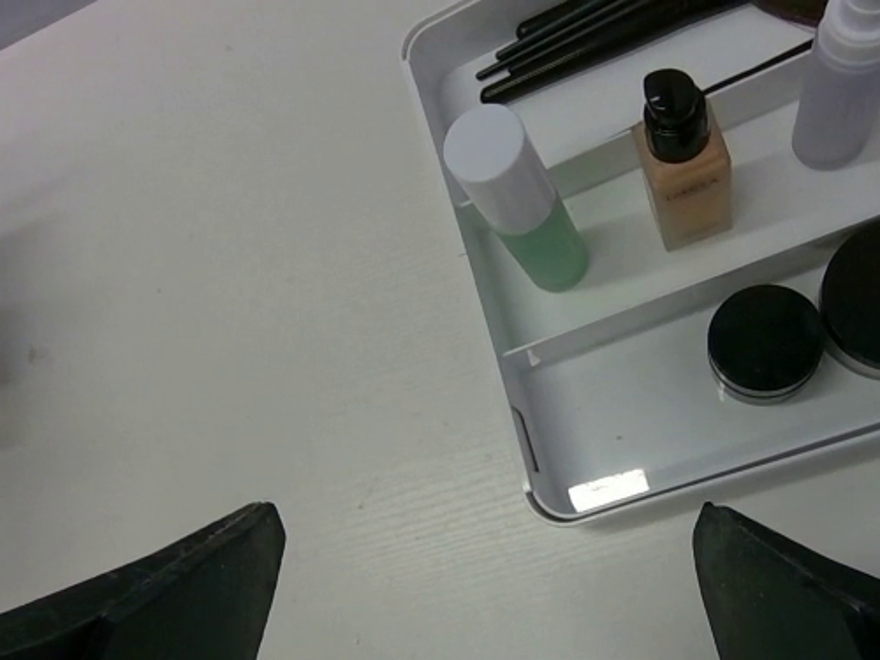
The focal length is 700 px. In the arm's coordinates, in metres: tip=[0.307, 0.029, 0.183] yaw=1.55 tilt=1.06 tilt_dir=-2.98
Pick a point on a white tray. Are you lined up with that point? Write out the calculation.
White tray: at (623, 421)
Spot straight below the gripper: (615, 529)
Gap right in the picture ≈ 0.006 m
Gap up in the picture ≈ 0.050 m
Picture right, in the arm's axes = (cos(yaw), sin(yaw)) = (cos(1.55), sin(1.55)) = (0.021, 1.000)
Picture up, in the arm's axes = (-sin(yaw), cos(yaw)) = (-1.000, 0.021)
Move = gap right · picture right + gap up · picture up = 0.006 · (0.021, 1.000) + 0.050 · (-1.000, 0.021) = (-0.050, 0.007) m
New position = tip + move = (0.307, 0.029) + (-0.050, 0.007) = (0.257, 0.036) m
Length of the move = √((-0.050)² + 0.007²) = 0.050 m
Lined up (within 0.02 m)? 0.050 ≥ 0.02, so no
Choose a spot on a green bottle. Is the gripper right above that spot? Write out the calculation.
Green bottle: at (491, 157)
Spot straight below the gripper: (615, 529)
Gap right in the picture ≈ -0.020 m
Gap up in the picture ≈ 0.125 m
Picture right, in the arm's axes = (cos(yaw), sin(yaw)) = (cos(1.55), sin(1.55)) = (0.021, 1.000)
Picture up, in the arm's axes = (-sin(yaw), cos(yaw)) = (-1.000, 0.021)
Move = gap right · picture right + gap up · picture up = -0.020 · (0.021, 1.000) + 0.125 · (-1.000, 0.021) = (-0.125, -0.017) m
New position = tip + move = (0.307, 0.029) + (-0.125, -0.017) = (0.182, 0.012) m
Length of the move = √((-0.125)² + (-0.017)²) = 0.126 m
Lined up (within 0.02 m)? 0.126 ≥ 0.02, so no
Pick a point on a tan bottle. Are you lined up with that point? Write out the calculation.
Tan bottle: at (683, 150)
Spot straight below the gripper: (615, 529)
Gap right in the picture ≈ 0.042 m
Gap up in the picture ≈ 0.139 m
Picture right, in the arm's axes = (cos(yaw), sin(yaw)) = (cos(1.55), sin(1.55)) = (0.021, 1.000)
Picture up, in the arm's axes = (-sin(yaw), cos(yaw)) = (-1.000, 0.021)
Move = gap right · picture right + gap up · picture up = 0.042 · (0.021, 1.000) + 0.139 · (-1.000, 0.021) = (-0.138, 0.045) m
New position = tip + move = (0.307, 0.029) + (-0.138, 0.045) = (0.169, 0.074) m
Length of the move = √((-0.138)² + 0.045²) = 0.145 m
Lined up (within 0.02 m)? 0.145 ≥ 0.02, so no
